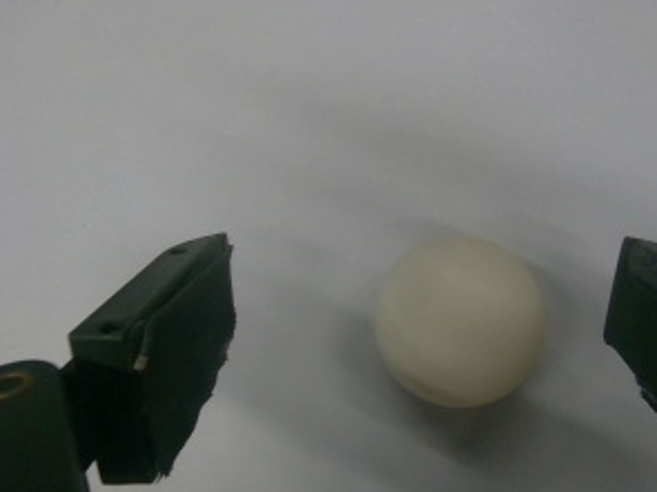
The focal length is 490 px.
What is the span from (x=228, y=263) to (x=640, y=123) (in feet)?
0.459

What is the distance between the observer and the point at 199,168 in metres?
0.165

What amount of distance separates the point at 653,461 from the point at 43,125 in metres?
0.218

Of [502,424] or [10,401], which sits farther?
[502,424]

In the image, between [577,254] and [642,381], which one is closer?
[642,381]

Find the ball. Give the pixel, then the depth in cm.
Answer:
(462, 323), 9.9 cm

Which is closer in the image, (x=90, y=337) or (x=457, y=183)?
(x=90, y=337)

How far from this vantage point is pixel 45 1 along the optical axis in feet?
0.670

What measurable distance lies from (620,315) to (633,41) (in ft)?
0.411

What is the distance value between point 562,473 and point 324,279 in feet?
0.267

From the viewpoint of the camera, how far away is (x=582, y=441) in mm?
120

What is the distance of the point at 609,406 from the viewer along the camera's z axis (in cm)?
12.1

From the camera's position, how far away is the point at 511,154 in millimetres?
151

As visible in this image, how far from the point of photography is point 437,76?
0.544 ft

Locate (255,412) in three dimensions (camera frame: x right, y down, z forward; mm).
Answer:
(-20, 45, 135)

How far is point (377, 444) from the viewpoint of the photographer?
0.417 ft

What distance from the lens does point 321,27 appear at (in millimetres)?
181

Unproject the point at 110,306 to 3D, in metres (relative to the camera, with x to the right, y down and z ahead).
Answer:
(-0.031, 0.009, 0.072)
